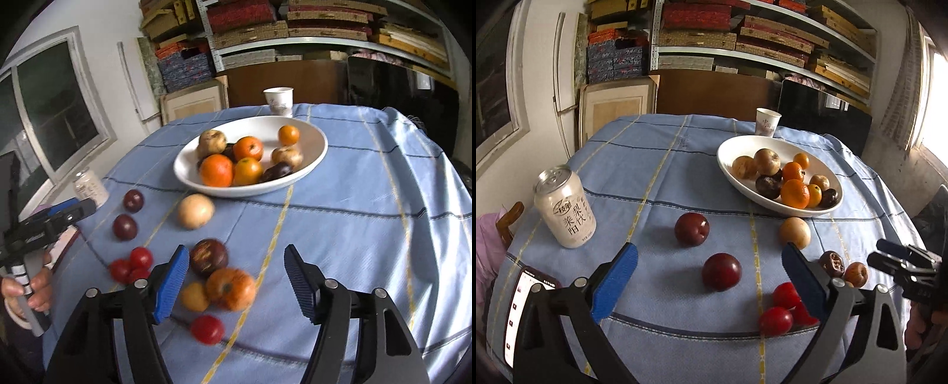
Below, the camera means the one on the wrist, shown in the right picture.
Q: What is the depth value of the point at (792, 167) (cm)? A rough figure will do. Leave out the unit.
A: 29
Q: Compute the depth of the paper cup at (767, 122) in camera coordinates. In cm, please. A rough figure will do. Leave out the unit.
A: 45
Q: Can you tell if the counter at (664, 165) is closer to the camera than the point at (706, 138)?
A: Yes.
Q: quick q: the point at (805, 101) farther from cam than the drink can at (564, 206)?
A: Yes.
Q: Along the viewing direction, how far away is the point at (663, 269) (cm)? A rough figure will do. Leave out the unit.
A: 18
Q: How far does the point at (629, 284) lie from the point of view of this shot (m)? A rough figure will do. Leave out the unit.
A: 0.16
